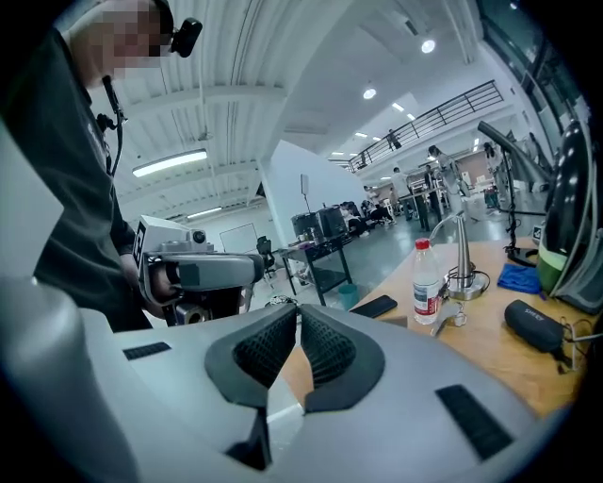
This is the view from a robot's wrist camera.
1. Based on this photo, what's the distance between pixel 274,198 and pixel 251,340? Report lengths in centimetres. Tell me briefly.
Around 318 centimetres, point to point.
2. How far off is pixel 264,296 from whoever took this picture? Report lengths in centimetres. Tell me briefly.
Roughly 288 centimetres from the viewpoint.
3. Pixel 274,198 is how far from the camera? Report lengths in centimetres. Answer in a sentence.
The depth is 304 centimetres.
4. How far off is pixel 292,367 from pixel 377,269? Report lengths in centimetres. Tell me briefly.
About 200 centimetres.
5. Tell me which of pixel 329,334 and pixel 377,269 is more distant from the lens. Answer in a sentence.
The more distant is pixel 377,269.
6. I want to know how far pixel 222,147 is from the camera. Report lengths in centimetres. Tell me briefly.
About 219 centimetres from the camera.
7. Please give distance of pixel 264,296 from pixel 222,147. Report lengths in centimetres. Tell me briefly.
Somewhere around 309 centimetres.
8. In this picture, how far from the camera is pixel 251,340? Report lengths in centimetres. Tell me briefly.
About 6 centimetres.
